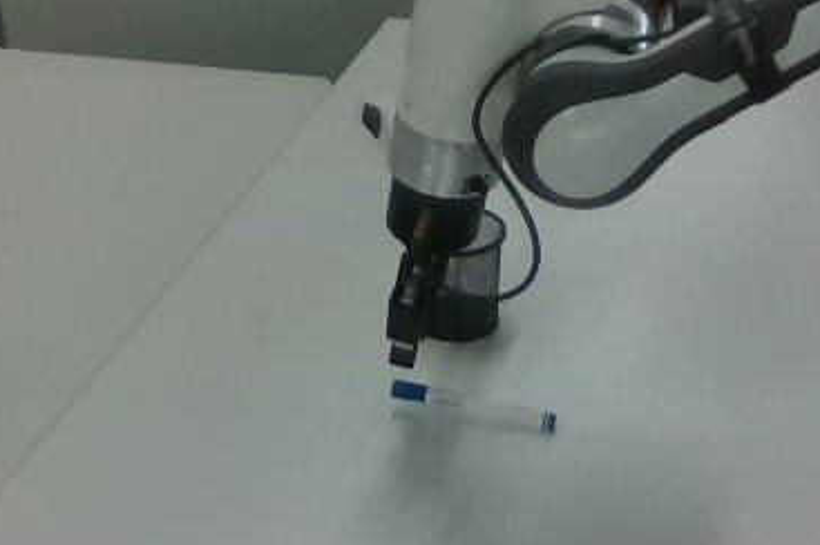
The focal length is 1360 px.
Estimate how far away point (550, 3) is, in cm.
91.4
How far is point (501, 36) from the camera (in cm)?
91.4
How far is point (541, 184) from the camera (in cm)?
88.4
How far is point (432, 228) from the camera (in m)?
1.022
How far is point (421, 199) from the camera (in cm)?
101.2
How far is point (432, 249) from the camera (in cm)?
103.4
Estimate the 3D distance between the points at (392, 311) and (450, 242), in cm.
6.9
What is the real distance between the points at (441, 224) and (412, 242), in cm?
2.9
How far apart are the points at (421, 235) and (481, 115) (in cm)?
11.1
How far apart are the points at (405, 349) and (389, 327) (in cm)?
4.6
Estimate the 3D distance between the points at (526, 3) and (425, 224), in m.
0.184
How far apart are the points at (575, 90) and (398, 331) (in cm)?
28.8
